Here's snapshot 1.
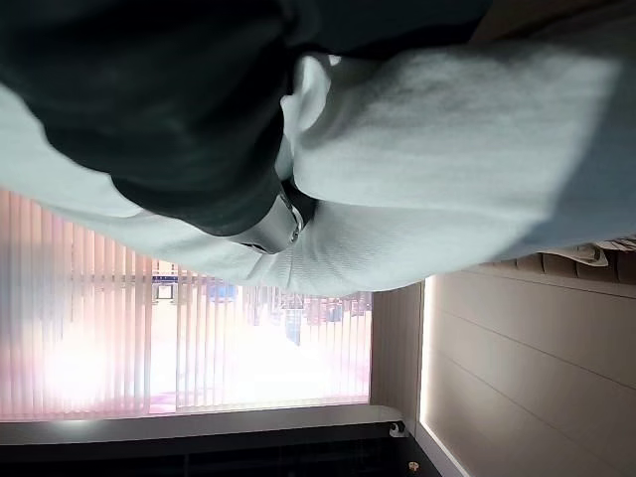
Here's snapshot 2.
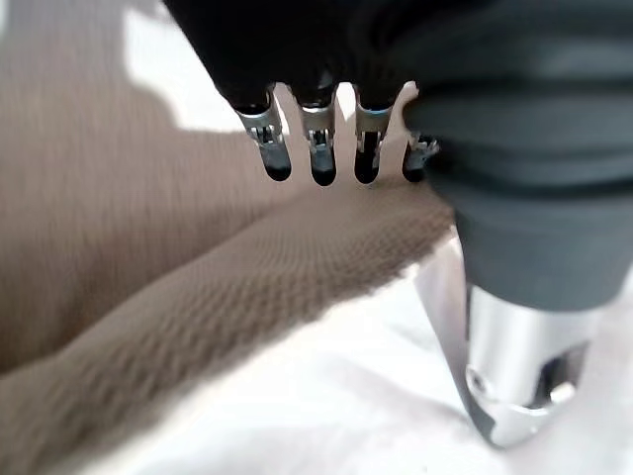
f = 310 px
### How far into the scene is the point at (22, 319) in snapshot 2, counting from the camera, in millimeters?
about 197 mm

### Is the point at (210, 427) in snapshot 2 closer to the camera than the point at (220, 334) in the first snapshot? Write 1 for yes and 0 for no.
1

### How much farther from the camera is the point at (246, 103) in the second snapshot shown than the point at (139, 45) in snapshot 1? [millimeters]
43 mm

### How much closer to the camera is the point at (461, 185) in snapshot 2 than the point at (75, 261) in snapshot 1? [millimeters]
1634 mm

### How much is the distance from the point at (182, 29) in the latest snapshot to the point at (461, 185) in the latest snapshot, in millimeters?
about 71 mm

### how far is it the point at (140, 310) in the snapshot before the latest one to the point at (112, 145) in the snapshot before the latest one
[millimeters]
about 1973 mm

